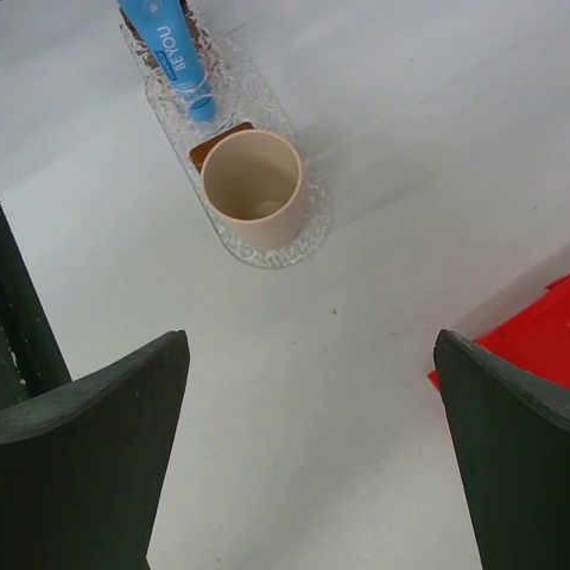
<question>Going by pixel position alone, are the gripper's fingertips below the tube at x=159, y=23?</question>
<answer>yes</answer>
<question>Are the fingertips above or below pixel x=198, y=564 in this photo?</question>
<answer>above</answer>
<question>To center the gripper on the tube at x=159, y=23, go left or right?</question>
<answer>left</answer>
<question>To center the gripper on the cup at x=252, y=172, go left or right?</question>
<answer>left</answer>
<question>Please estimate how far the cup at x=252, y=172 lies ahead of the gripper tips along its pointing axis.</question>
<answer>252 millimeters</answer>
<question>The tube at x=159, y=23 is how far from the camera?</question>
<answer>351 millimeters</answer>
